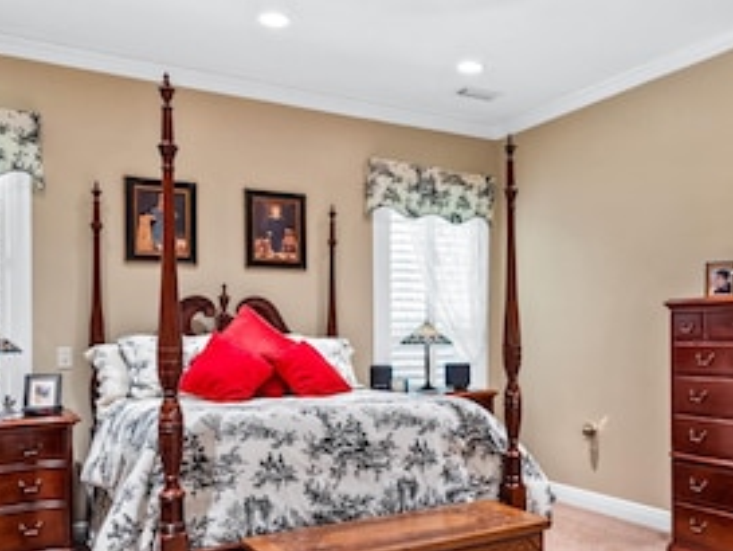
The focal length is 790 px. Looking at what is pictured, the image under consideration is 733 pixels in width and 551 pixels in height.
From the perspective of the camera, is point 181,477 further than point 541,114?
No

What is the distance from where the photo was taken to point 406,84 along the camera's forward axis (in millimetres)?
5191

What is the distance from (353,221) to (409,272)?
0.56m

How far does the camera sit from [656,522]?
14.6 feet

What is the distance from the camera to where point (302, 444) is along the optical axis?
3.06m

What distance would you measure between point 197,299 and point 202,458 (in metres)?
2.03

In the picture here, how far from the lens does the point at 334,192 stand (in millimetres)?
5403

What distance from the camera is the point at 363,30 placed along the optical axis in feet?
14.1

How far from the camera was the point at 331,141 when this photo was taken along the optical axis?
5.43 m

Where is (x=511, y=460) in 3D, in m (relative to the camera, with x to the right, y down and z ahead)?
(0.62, 0.79, 3.25)

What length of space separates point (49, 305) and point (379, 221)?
7.04 feet

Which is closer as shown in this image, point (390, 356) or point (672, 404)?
point (672, 404)

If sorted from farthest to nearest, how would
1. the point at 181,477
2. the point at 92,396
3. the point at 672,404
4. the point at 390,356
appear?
the point at 390,356, the point at 92,396, the point at 672,404, the point at 181,477

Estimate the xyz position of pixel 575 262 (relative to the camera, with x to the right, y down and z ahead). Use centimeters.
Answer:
(144, -9, 523)

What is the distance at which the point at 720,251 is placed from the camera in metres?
4.14

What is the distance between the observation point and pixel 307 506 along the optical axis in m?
3.00

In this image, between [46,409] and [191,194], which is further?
[191,194]

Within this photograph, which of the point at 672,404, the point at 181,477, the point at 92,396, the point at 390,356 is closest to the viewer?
the point at 181,477

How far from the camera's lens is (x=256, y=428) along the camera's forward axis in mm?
3032

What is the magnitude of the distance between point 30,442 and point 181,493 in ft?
5.04

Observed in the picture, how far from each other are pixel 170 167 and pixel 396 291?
2.77m

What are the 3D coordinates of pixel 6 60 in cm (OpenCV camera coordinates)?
(-192, -115, 457)

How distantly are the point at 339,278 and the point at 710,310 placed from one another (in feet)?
8.35
